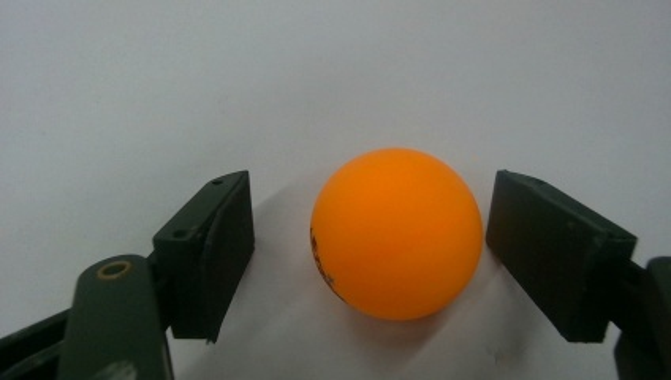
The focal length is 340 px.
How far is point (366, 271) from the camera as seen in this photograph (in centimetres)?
7.1

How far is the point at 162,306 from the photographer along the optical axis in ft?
0.20

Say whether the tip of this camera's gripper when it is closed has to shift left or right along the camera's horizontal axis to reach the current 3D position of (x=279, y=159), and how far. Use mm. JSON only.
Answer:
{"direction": "left", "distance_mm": 29}

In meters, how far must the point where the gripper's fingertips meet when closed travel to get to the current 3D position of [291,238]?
0.03

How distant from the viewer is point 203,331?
0.07 m

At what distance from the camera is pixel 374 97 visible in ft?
0.42

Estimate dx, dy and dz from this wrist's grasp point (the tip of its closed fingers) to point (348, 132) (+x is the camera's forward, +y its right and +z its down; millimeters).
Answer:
(10, -5, -22)

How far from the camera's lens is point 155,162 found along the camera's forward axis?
118mm

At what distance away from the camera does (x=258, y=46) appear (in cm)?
14.2

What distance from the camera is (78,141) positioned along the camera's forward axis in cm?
12.2

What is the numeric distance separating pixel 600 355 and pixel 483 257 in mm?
37

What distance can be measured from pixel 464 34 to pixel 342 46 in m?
0.05

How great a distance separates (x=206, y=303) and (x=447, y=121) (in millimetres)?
99

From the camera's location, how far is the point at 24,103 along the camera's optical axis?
5.16 inches

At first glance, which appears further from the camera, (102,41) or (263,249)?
(102,41)

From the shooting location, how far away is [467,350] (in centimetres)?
8.9

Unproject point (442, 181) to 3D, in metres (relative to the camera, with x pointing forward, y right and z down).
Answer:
(0.073, 0.023, -0.002)

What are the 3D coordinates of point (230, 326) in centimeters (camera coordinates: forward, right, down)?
(9.3, -2.9, 3.7)

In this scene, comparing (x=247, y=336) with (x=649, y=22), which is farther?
(x=649, y=22)

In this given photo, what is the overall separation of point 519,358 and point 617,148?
8.1cm

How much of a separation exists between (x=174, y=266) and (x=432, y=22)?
140 millimetres

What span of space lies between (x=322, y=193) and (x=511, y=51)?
0.11 m

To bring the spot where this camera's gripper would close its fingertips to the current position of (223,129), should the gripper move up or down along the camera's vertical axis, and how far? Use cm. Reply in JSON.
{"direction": "up", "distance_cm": 2.4}

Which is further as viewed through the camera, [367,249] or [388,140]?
[388,140]

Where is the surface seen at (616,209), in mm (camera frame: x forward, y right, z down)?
(106, 87, 6)

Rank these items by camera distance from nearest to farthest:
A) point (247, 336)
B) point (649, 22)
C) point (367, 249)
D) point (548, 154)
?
point (367, 249), point (247, 336), point (548, 154), point (649, 22)

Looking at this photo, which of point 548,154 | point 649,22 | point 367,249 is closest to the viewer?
point 367,249
